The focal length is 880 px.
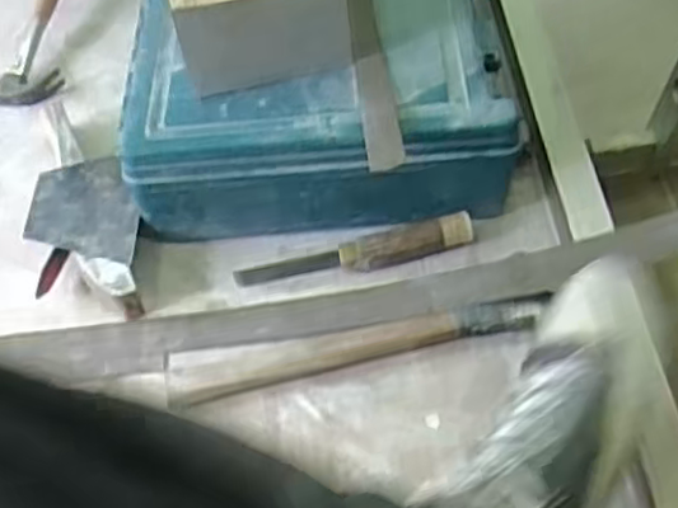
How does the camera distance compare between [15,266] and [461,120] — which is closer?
[461,120]

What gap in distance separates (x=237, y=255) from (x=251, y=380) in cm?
13.6

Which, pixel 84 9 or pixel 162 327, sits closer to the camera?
pixel 162 327

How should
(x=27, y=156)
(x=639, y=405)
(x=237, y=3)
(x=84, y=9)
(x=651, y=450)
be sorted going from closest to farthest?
(x=639, y=405), (x=651, y=450), (x=237, y=3), (x=27, y=156), (x=84, y=9)

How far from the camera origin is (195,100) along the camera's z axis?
2.474 ft

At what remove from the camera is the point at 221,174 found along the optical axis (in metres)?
0.738

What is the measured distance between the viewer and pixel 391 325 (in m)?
0.699

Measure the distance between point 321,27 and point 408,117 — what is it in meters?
0.106

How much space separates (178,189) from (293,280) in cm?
12.5

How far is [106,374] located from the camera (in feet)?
2.371

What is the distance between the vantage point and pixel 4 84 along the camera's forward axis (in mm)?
955

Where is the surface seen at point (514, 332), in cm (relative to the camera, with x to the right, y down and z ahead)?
(14.2, 6.3, 70.6)

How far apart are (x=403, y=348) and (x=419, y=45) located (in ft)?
0.886

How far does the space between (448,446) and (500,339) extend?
0.350 ft

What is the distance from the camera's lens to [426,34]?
0.781 metres

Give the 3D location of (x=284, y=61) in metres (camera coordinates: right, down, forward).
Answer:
(-0.046, -0.163, 0.744)

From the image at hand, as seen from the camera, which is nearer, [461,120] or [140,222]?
[461,120]

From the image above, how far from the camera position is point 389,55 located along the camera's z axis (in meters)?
0.771

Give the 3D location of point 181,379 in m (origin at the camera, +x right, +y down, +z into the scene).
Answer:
(-0.123, 0.098, 0.690)

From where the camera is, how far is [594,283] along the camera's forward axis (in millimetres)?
555

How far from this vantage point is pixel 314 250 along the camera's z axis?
0.779 m

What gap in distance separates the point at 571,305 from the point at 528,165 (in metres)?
0.304

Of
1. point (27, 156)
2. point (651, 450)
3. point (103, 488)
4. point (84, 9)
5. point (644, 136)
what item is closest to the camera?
point (103, 488)
